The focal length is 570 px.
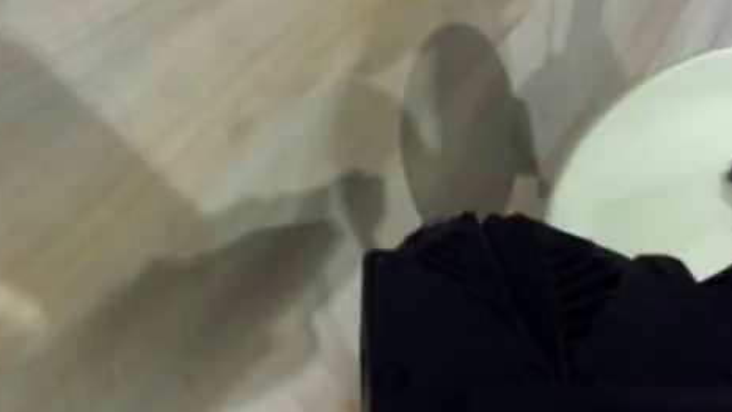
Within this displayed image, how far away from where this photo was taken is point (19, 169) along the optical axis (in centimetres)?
13.9

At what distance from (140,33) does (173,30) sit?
0.010 m

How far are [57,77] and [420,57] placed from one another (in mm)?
150

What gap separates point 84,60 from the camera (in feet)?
0.473

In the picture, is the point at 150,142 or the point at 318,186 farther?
the point at 318,186

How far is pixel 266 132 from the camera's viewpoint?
0.631 ft

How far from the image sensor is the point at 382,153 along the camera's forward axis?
0.238 meters

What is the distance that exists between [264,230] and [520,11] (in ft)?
0.631

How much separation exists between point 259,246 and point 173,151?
4.7 centimetres

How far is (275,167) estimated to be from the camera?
198 millimetres

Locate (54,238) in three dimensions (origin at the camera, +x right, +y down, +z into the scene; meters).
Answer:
(-0.082, 0.008, 0.148)

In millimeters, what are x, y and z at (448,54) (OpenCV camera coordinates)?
(38, -70, 262)

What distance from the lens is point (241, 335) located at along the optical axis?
200 mm

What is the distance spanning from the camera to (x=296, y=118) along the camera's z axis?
0.201 m

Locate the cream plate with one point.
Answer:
(691, 156)

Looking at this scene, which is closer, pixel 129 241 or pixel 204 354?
pixel 129 241

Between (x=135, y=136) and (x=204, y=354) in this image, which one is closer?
(x=135, y=136)

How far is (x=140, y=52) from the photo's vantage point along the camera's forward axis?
6.09 inches
